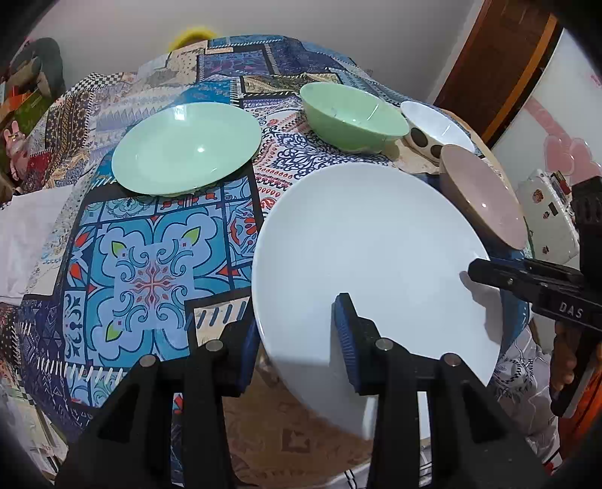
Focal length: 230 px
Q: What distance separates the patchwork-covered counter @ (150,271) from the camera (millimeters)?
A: 154 mm
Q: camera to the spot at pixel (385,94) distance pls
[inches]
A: 19.0 in
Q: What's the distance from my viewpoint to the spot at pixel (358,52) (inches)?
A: 48.4 in
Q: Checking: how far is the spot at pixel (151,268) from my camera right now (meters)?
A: 0.156 m
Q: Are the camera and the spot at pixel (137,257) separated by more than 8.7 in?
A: no
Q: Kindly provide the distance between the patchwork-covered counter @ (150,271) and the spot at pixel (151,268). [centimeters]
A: 0.3 cm
